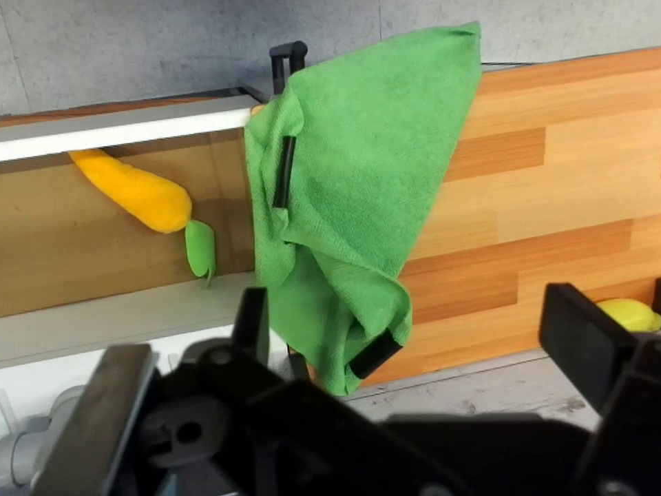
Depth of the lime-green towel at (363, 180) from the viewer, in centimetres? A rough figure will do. ~36 centimetres
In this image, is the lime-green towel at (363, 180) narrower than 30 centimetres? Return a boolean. true
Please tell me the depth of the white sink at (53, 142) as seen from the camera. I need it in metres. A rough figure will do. ~0.35 metres
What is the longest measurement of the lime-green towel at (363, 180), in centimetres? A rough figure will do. ~24 centimetres
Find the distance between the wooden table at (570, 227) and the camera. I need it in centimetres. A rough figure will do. ~42 centimetres
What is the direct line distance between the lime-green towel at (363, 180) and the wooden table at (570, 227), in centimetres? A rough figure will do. ~19 centimetres
